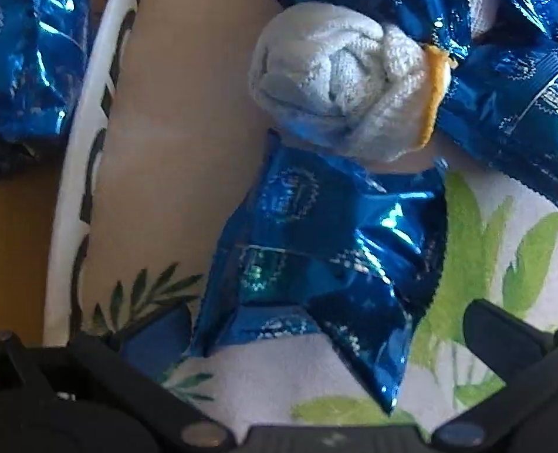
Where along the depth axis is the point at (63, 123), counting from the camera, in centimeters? The depth is 13.7 cm.
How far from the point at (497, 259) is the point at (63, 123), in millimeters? I'd say 189 mm.
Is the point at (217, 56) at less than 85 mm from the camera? No.
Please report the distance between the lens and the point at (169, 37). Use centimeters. Roughly 19.1 cm.
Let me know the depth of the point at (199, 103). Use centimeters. It's roughly 18.7 cm from the lens.
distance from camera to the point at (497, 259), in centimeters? Maybe 18.2 cm.
